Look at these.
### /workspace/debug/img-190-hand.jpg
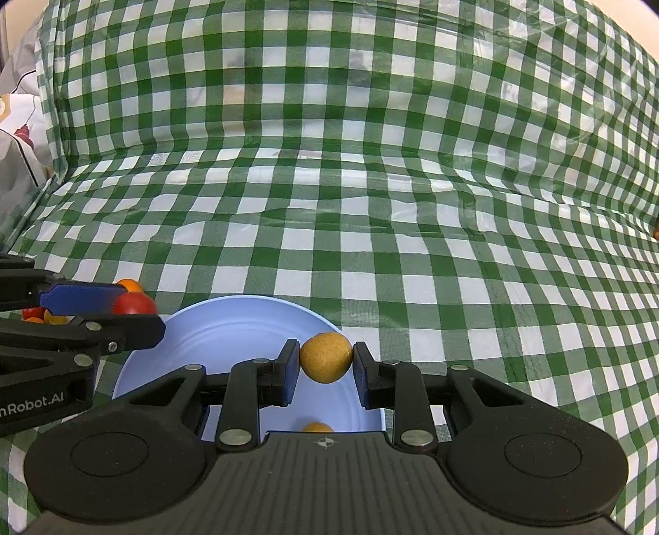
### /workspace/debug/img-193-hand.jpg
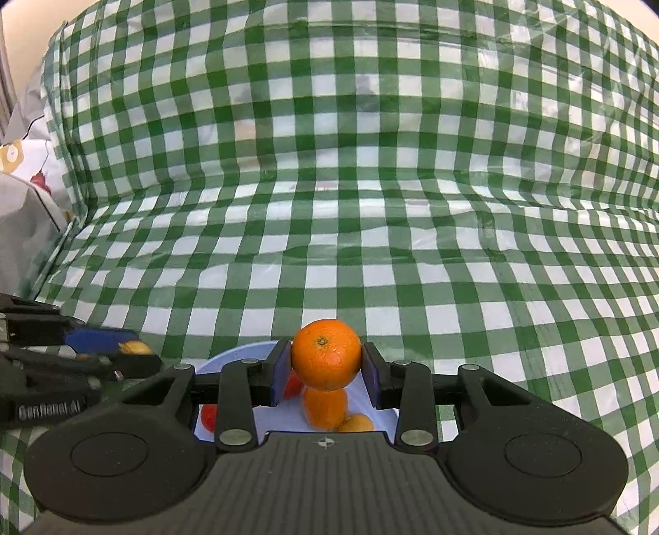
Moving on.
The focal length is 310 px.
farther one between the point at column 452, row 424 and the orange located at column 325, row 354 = point at column 452, row 424
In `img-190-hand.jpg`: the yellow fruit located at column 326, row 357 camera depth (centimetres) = 13.1
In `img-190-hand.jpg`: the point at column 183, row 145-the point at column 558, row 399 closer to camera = point at column 558, row 399
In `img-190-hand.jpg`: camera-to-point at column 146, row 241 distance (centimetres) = 30.8
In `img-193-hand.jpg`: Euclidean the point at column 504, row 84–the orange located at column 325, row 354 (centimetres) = 47.5
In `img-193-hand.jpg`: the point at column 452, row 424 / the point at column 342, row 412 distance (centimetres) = 9.2
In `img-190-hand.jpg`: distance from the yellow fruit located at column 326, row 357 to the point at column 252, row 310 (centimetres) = 13.4
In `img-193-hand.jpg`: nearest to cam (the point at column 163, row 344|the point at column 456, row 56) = point at column 163, row 344
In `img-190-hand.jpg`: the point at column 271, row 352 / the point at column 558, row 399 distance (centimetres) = 27.9
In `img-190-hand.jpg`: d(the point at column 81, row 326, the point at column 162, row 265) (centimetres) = 21.4
